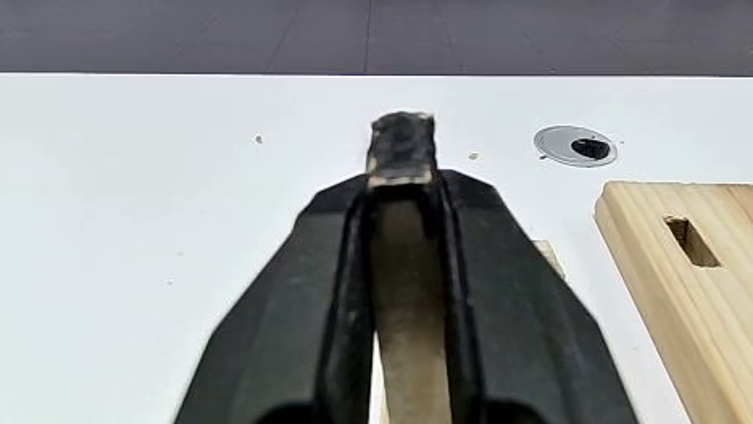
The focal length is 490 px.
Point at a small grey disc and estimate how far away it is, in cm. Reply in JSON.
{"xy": [578, 147], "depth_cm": 34.3}
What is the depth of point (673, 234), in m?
0.220
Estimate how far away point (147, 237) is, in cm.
24.5
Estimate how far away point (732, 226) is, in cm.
22.6
